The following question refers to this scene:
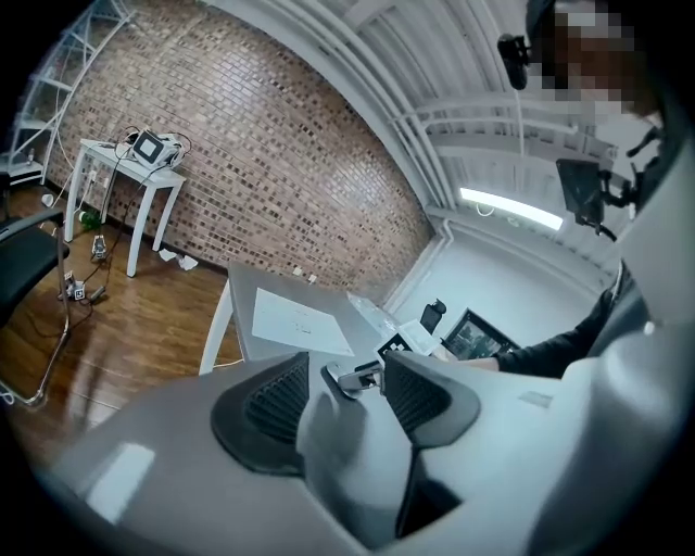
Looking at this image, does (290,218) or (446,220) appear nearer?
(290,218)

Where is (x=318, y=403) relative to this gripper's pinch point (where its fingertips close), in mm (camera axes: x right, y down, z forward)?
(-64, 190, 155)

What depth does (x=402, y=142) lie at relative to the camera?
1.821 meters

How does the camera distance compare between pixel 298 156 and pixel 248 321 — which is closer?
pixel 248 321

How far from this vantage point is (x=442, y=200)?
91.06 inches

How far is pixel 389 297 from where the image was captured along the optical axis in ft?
11.291

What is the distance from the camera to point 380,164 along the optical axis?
6.203 feet

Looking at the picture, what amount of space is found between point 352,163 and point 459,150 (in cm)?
128.8

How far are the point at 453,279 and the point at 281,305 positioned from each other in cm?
305.7

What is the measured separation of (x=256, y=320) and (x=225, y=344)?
93.2 cm

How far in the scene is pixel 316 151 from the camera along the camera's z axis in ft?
4.769

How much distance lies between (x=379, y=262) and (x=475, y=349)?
224.0cm

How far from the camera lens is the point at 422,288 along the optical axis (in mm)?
2958

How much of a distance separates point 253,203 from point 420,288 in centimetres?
296.2

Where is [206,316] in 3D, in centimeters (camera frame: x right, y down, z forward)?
(-107.8, 30.9, 100.6)

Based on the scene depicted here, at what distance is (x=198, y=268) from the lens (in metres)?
1.337

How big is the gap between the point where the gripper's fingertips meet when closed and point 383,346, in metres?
0.169

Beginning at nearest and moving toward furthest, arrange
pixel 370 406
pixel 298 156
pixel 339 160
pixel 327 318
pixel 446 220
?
1. pixel 370 406
2. pixel 327 318
3. pixel 298 156
4. pixel 339 160
5. pixel 446 220

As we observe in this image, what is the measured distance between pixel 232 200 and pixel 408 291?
301.7 cm

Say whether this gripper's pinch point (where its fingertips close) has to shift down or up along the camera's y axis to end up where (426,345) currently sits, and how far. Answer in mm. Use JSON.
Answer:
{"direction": "down", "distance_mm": 60}

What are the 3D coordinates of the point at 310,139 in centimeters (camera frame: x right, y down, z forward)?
(-38.4, -139.1, 135.5)

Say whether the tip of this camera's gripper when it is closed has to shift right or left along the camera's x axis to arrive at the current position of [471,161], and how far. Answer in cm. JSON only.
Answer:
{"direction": "right", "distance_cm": 169.4}

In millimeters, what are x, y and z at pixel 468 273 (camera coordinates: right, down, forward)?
(2172, -57, 2561)

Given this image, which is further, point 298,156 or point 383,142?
point 383,142

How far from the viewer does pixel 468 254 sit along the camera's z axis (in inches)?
103.92

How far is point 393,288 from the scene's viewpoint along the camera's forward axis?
3385 mm

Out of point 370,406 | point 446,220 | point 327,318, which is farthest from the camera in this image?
point 446,220
